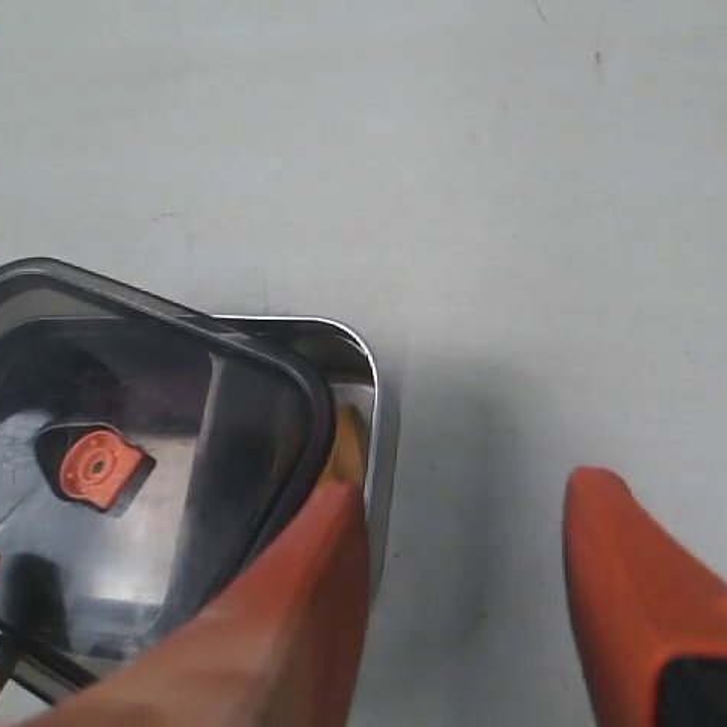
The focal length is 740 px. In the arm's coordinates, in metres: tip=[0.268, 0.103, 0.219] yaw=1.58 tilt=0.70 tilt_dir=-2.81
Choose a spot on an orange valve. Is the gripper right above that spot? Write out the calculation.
Orange valve: at (102, 462)
Where the gripper would land: (585, 557)
Error right in the image ≈ -0.203 m
Error up in the image ≈ 0.037 m
Image right, in the arm's axes = (cos(yaw), sin(yaw)) = (cos(1.58), sin(1.58)) = (-0.009, 1.000)
Image up, in the arm's axes = (-sin(yaw), cos(yaw)) = (-1.000, -0.009)
Move = error right × image right + error up × image up = -0.203 × (-0.009, 1.000) + 0.037 × (-1.000, -0.009) = (-0.035, -0.203) m
New position = tip + move = (0.268, 0.103) + (-0.035, -0.203) = (0.233, -0.100) m
Distance to move = √((-0.035)² + (-0.203)²) = 0.206 m
Lined up (within 0.02 m)? 0.206 ≥ 0.02, so no
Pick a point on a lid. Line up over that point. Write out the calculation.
Lid: at (155, 443)
Where the gripper would land: (585, 557)
Error right in the image ≈ -0.179 m
Error up in the image ≈ 0.045 m
Image right, in the arm's axes = (cos(yaw), sin(yaw)) = (cos(1.58), sin(1.58)) = (-0.009, 1.000)
Image up, in the arm's axes = (-sin(yaw), cos(yaw)) = (-1.000, -0.009)
Move = error right × image right + error up × image up = -0.179 × (-0.009, 1.000) + 0.045 × (-1.000, -0.009) = (-0.043, -0.179) m
New position = tip + move = (0.268, 0.103) + (-0.043, -0.179) = (0.225, -0.076) m
Distance to move = √((-0.043)² + (-0.179)²) = 0.184 m
Lined up before moving (within 0.02 m)? 0.184 ≥ 0.02, so no
